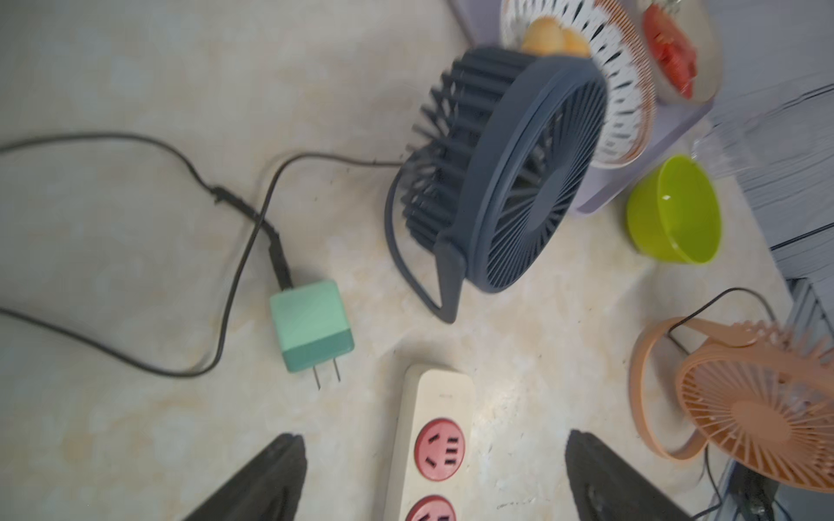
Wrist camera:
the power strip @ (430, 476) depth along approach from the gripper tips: 51 mm.
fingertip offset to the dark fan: Right 30 mm, up 68 mm, forward 65 mm.
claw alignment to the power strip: Right 3 mm, down 109 mm.
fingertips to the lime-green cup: 396 mm.
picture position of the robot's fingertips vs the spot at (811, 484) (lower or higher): Higher.
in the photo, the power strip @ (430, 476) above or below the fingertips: Below.
